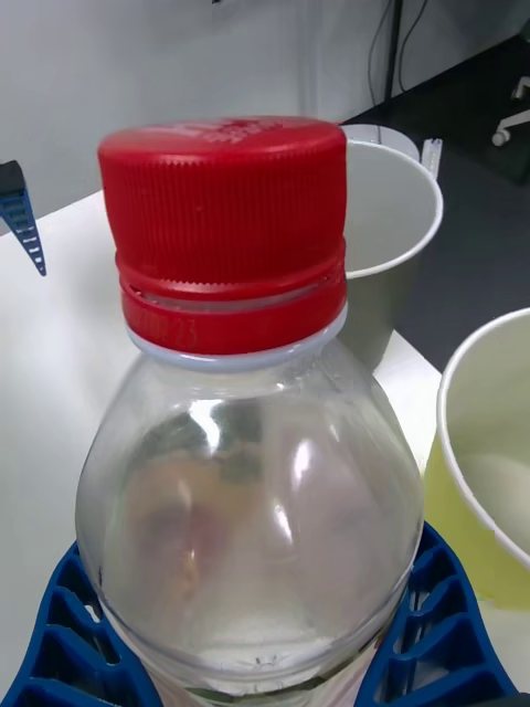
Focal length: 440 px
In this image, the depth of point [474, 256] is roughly 1.64 meters.
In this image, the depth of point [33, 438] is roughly 0.57 meters.
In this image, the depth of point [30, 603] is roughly 0.46 meters.
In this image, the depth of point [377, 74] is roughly 2.12 meters.
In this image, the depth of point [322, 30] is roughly 1.78 meters.
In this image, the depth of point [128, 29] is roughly 1.40 meters.
